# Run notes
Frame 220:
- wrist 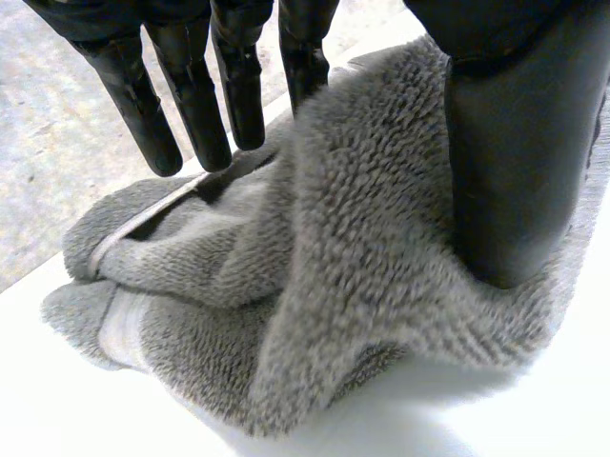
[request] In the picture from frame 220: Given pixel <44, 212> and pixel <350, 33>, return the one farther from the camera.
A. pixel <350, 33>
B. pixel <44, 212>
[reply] A
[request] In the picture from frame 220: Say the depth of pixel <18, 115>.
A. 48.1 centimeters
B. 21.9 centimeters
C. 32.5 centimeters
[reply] A
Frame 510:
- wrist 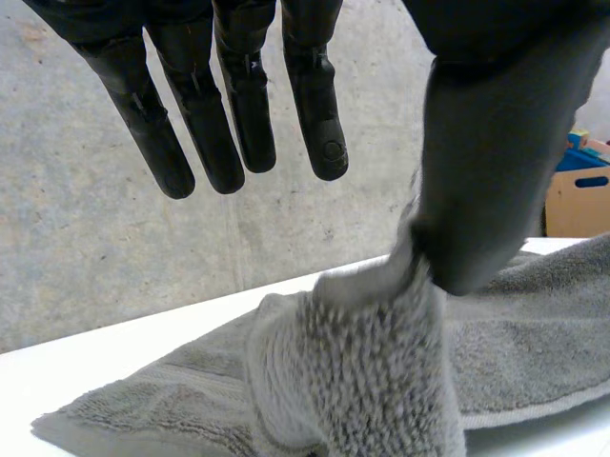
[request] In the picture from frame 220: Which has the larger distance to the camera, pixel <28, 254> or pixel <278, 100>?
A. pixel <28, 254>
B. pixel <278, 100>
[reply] B
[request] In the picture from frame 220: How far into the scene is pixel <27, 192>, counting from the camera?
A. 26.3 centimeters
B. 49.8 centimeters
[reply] B
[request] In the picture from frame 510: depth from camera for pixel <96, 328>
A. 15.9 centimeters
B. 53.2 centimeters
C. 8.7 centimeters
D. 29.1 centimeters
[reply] B
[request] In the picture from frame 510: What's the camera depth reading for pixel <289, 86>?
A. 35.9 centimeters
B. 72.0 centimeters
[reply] B
